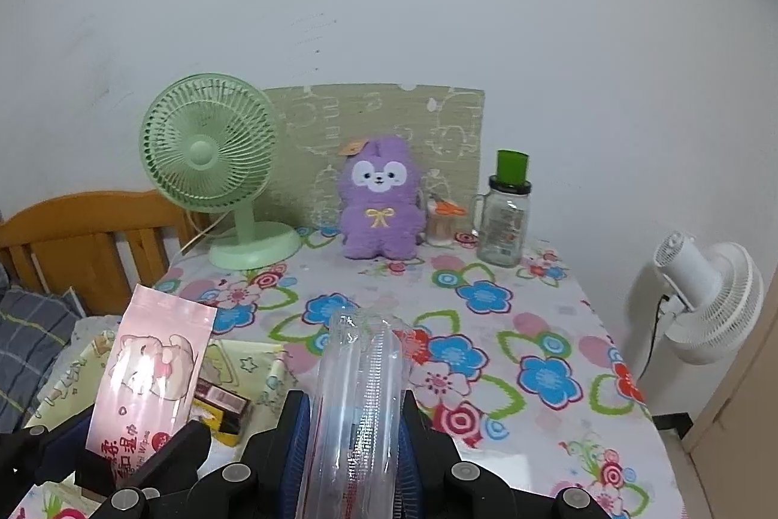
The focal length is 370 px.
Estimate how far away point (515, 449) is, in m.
0.296
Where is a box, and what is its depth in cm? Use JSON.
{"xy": [256, 360], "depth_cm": 28.7}
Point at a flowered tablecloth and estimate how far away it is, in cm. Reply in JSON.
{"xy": [532, 330], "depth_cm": 43.7}
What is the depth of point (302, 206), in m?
0.722
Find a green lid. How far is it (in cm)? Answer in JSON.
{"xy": [512, 167], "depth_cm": 49.4}
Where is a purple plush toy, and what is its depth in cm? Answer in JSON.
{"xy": [382, 210], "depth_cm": 57.3}
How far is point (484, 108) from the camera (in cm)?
56.6
